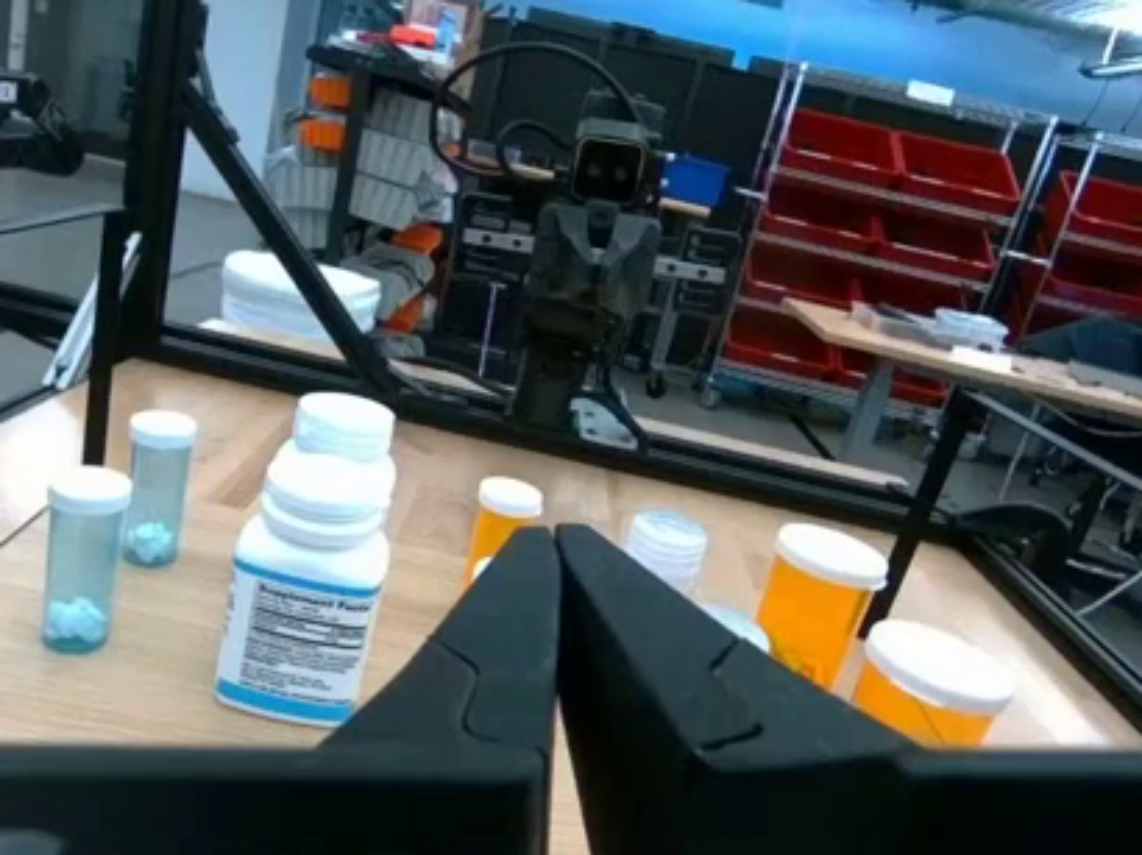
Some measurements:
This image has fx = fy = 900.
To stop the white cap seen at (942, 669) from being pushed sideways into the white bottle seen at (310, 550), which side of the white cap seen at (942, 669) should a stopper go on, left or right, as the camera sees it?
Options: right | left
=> left
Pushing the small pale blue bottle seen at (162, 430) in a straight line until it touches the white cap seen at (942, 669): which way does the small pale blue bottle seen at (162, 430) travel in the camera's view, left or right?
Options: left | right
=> right
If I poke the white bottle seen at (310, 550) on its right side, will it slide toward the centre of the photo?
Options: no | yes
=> no
